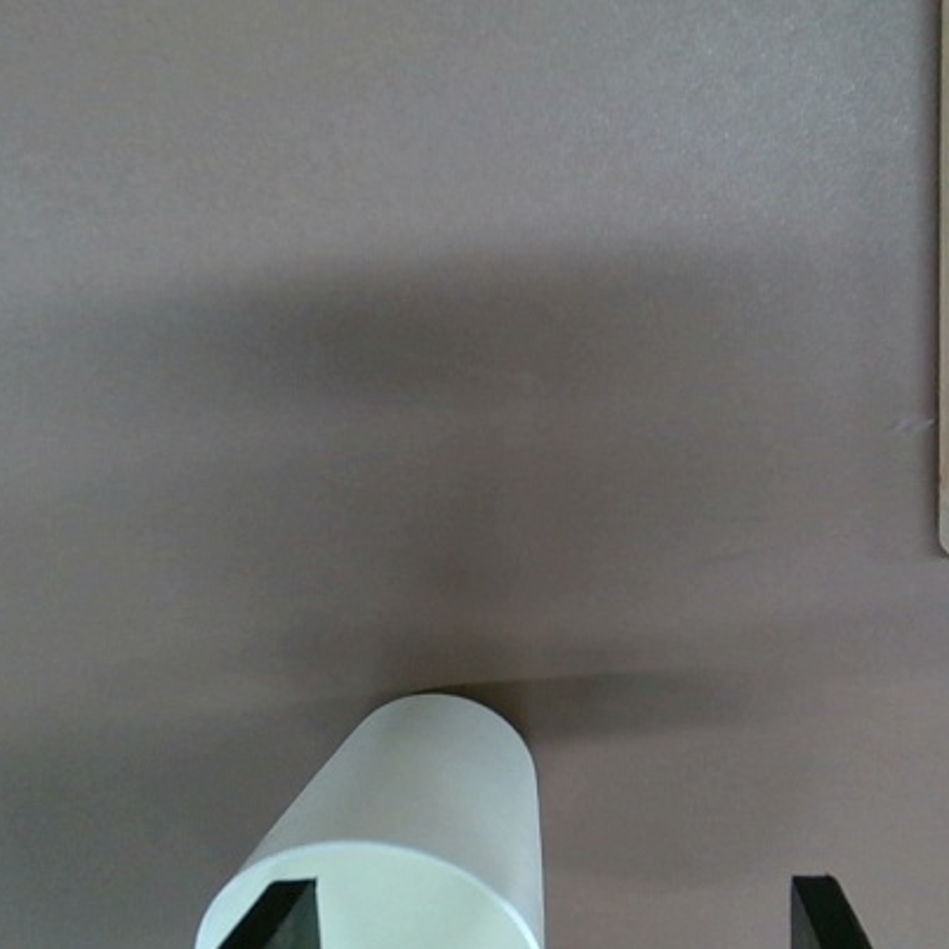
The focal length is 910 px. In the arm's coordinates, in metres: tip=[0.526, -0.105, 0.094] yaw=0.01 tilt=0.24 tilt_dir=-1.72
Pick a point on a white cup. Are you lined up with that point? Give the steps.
White cup: pixel (410, 834)
Going straight down, the gripper lands at: (582, 666)
Error right in the image ≈ -0.032 m
Error up in the image ≈ -0.004 m
Image right, in the arm's axes = (cos(yaw), sin(yaw)) = (cos(0.01), sin(0.01)) = (1.000, 0.010)
Image up, in the arm's axes = (-sin(yaw), cos(yaw)) = (-0.010, 1.000)
Move = error right × image right + error up × image up = -0.032 × (1.000, 0.010) + (-0.004) × (-0.010, 1.000) = (-0.032, -0.004) m
Goal = tip + move = (0.526, -0.105) + (-0.032, -0.004) = (0.494, -0.109) m
Length of the move = √((-0.032)² + (-0.004)²) = 0.032 m
Lined up (within 0.02 m)? 0.032 ≥ 0.02, so no
